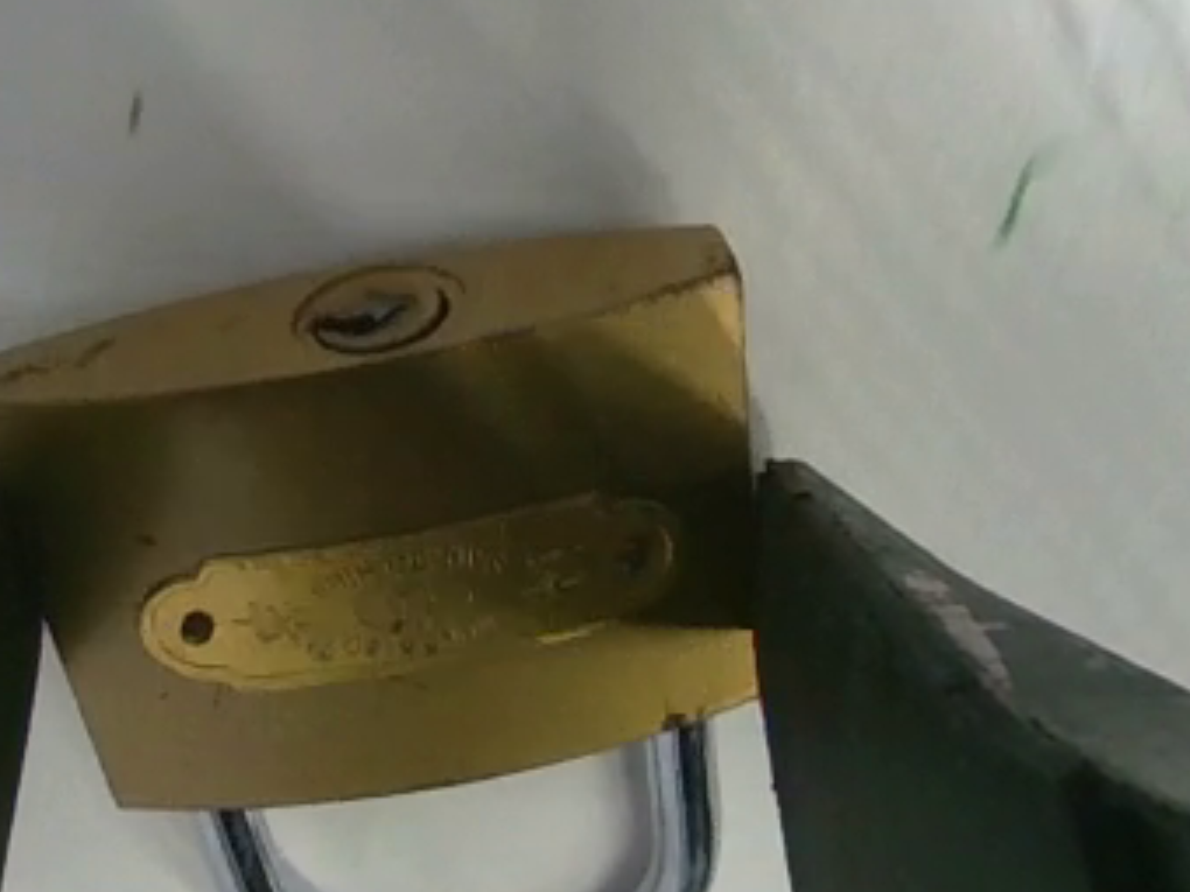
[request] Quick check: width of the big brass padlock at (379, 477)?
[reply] I'd say 64 millimeters.
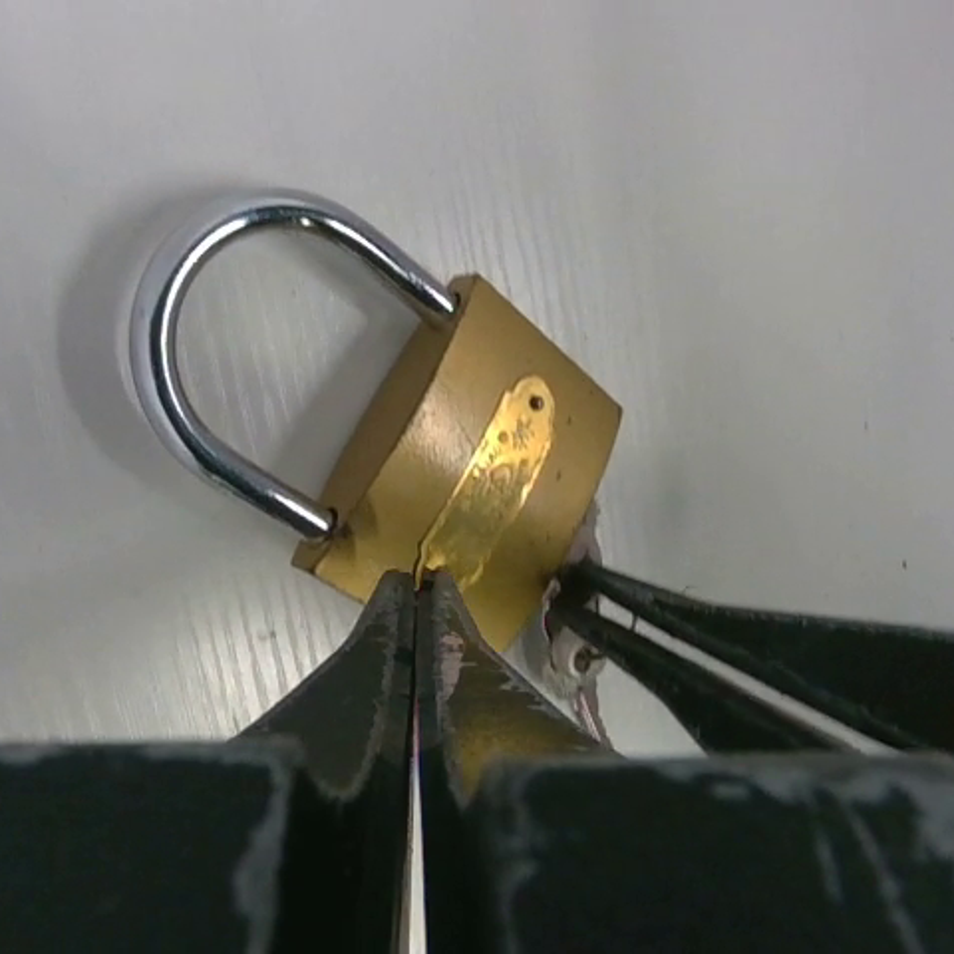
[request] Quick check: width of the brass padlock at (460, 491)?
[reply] I'd say 56 millimeters.
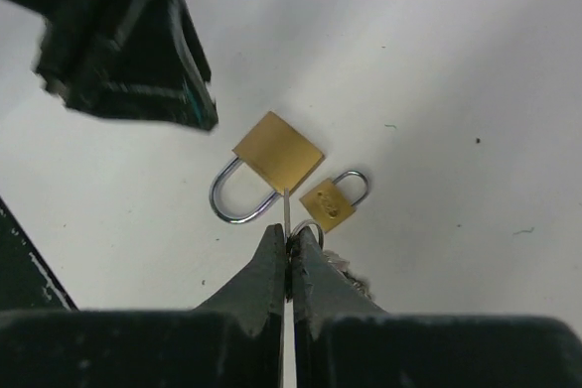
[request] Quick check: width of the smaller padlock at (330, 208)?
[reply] I'd say 36 millimeters.
